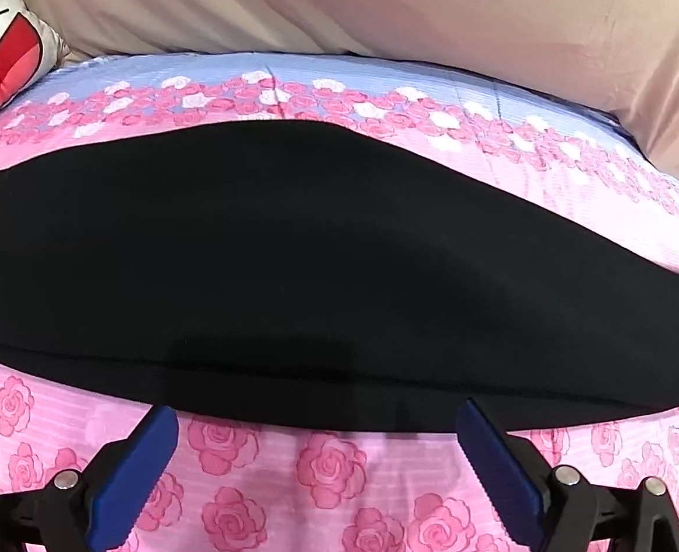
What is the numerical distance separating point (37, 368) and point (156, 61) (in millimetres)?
461

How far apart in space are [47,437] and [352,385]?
171 mm

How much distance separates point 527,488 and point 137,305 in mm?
193

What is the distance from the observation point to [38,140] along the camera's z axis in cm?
28.4

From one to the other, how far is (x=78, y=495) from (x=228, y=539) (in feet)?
0.321

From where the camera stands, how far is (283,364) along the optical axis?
0.168 metres

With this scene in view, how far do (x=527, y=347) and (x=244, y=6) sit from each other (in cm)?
47.4

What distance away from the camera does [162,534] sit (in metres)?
0.119

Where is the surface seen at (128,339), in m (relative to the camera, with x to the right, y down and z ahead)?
(-0.110, 0.032, 0.163)

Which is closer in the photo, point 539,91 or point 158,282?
point 158,282

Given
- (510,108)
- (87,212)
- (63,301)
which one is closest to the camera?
(63,301)

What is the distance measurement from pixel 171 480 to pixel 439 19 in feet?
1.596

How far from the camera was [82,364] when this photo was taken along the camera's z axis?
15.3 cm

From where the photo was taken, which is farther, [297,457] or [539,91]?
[539,91]

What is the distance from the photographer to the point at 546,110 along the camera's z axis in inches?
17.35

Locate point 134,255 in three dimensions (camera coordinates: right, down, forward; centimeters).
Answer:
(-11.9, -1.4, 18.7)

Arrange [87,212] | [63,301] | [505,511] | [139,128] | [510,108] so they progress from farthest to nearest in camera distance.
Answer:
[510,108], [139,128], [87,212], [63,301], [505,511]

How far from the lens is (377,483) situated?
151 mm

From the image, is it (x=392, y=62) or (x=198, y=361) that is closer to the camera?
(x=198, y=361)

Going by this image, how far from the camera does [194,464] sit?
0.143 m

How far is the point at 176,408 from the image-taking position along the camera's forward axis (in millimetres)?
152

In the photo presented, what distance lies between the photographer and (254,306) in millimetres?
179

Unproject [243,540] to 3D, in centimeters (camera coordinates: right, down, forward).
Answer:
(-4.2, 11.9, 12.6)
